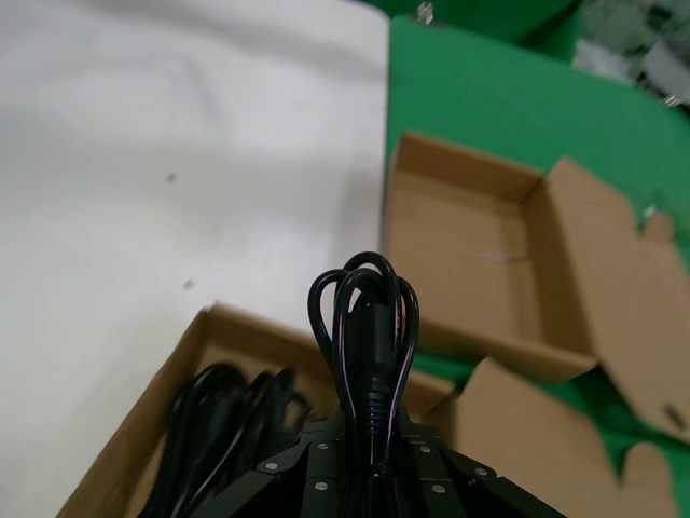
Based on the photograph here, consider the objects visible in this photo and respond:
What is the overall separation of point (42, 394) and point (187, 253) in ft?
0.48

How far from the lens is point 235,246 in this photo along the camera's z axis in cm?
38.9

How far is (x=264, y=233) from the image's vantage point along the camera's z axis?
1.332 feet

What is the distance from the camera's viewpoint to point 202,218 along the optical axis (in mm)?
399

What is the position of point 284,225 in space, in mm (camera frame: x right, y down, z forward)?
(-62, -36, 418)

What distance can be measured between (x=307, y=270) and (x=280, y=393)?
130mm

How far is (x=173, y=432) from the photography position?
26.7 centimetres

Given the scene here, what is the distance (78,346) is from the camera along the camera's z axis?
30.2cm

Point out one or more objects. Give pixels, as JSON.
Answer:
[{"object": "black cord", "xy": [364, 323]}]

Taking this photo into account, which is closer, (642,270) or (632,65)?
(642,270)

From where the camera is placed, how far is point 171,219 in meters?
0.39

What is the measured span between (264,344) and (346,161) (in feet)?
0.89

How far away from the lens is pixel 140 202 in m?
0.39

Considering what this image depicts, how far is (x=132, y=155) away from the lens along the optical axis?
0.42 meters

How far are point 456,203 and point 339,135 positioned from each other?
0.17 metres

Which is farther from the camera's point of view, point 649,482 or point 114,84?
point 114,84

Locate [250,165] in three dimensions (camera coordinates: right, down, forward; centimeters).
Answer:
(-10.4, -10.4, 45.6)

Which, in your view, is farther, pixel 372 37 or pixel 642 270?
pixel 372 37
